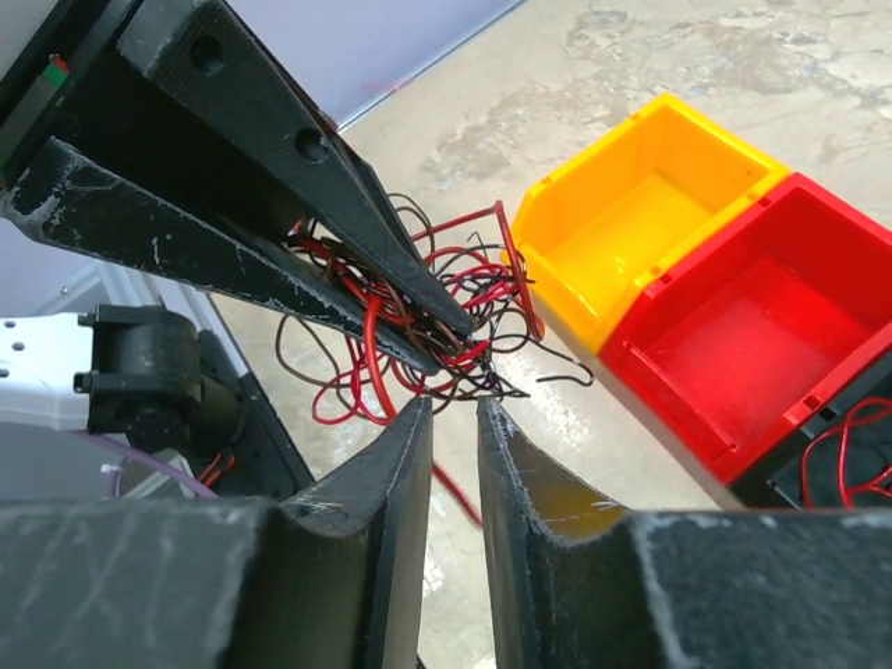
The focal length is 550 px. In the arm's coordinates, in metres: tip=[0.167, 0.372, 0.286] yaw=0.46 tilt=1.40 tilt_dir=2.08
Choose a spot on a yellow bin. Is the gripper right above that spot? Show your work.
Yellow bin: at (618, 215)
Where the gripper would land: (548, 555)
Offset right in the picture ≈ 0.084 m
Offset up in the picture ≈ 0.277 m
Picture right, in the arm's axes = (cos(yaw), sin(yaw)) = (cos(0.46), sin(0.46)) = (0.896, 0.444)
Picture up, in the arm's axes = (-sin(yaw), cos(yaw)) = (-0.444, 0.896)
Move = offset right · picture right + offset up · picture up = 0.084 · (0.896, 0.444) + 0.277 · (-0.444, 0.896) = (-0.048, 0.285) m
Goal = tip + move = (0.167, 0.372) + (-0.048, 0.285) = (0.119, 0.657) m
Length of the move = √((-0.048)² + 0.285²) = 0.289 m
Lined up (within 0.02 m)? 0.289 ≥ 0.02, so no
